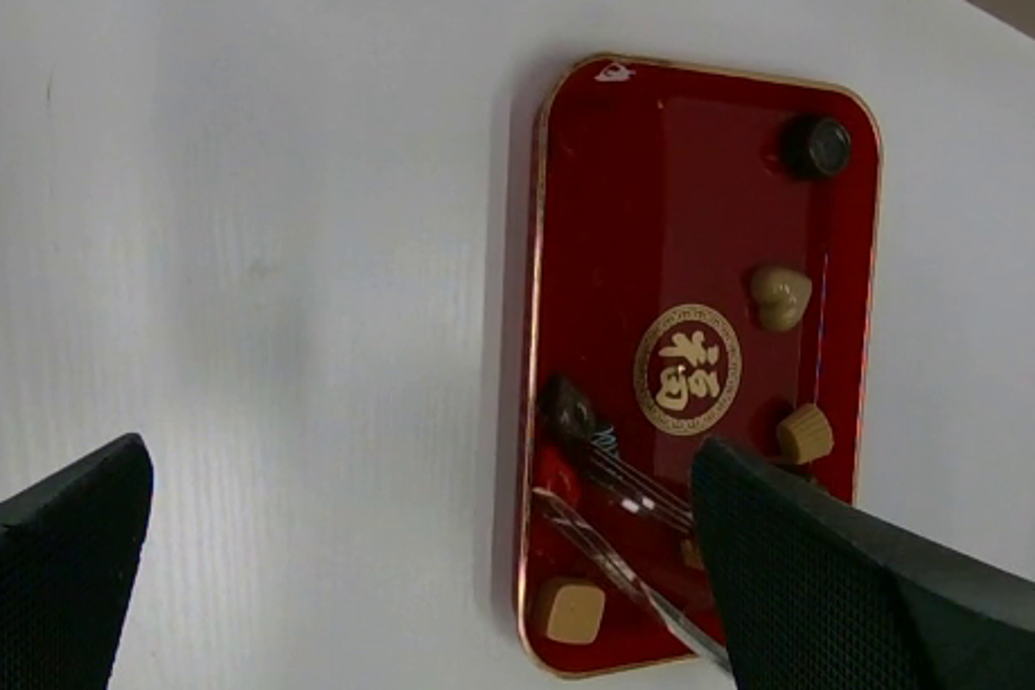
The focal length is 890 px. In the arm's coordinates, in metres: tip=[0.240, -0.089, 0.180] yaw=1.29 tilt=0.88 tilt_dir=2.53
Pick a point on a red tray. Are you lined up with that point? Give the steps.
Red tray: at (666, 195)
Where the gripper would land, going straight down: (242, 376)
Offset right in the image: about 0.171 m
Offset up in the image: about 0.069 m
Image right, in the arm's axes = (cos(yaw), sin(yaw)) = (cos(1.29), sin(1.29)) = (0.277, 0.961)
Image up, in the arm's axes = (-sin(yaw), cos(yaw)) = (-0.961, 0.277)
Move = offset right * image right + offset up * image up = 0.171 * (0.277, 0.961) + 0.069 * (-0.961, 0.277) = (-0.019, 0.183) m
Goal = tip + move = (0.240, -0.089) + (-0.019, 0.183) = (0.221, 0.094) m
Distance to move = sqrt((-0.019)^2 + 0.183^2) = 0.184 m
Lined up (within 0.02 m)? 0.184 >= 0.02, so no
